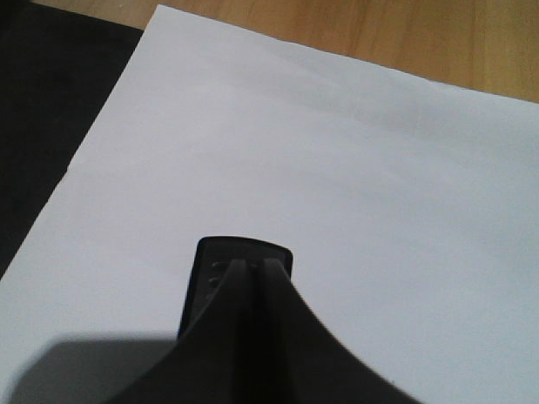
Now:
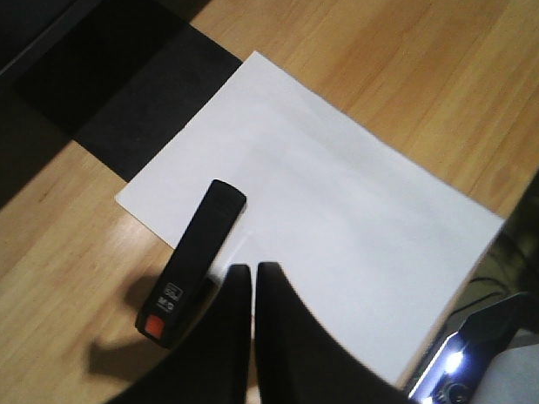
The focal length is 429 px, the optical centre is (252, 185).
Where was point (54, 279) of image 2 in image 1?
out of view
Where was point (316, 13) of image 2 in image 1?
out of view
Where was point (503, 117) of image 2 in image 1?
out of view
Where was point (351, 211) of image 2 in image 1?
[455, 214]
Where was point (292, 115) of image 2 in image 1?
[267, 89]
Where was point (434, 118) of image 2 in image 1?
[491, 25]
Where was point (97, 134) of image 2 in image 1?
out of view
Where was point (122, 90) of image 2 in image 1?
out of view
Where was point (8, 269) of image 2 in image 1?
out of view
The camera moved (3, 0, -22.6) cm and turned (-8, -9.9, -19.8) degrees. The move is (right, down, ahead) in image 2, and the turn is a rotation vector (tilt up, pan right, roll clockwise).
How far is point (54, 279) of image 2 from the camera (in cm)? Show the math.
Match in image 1: out of view, so can't triangulate
Estimated depth ≈ 40.5 cm
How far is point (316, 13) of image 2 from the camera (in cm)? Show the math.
Match in image 1: out of view, so can't triangulate
Estimated depth ≈ 49.1 cm
